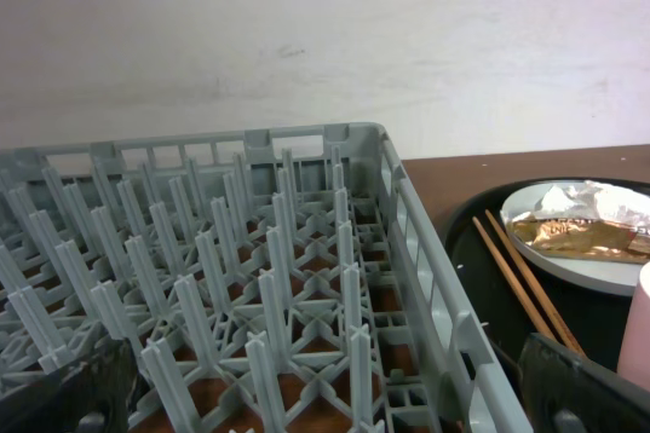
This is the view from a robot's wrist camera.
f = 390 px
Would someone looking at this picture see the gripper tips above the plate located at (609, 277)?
No.

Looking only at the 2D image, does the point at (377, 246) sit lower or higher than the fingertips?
Higher.

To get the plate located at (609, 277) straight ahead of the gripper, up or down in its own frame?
Down.

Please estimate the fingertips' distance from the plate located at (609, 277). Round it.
Approx. 14 inches.

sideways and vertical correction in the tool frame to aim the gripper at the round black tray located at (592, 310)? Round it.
Right: 8 inches, then down: 5 inches.

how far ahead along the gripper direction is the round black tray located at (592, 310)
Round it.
Approx. 7 inches.

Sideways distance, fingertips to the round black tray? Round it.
Right: 8 inches.

